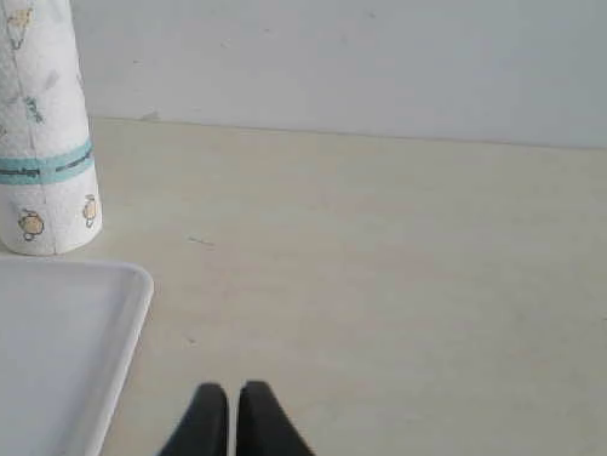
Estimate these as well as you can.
**Question:** Which way should a virtual pan shift the view, left or right, so that the roll drifts toward the centre?
**Answer:** left

**Question:** If the tray at (x=113, y=329) must leave the photo by the nearest side, which way does it travel, left or right?
**Answer:** left

**Question:** If someone said the camera shows the roll on the gripper's right, would you agree or disagree?
**Answer:** disagree

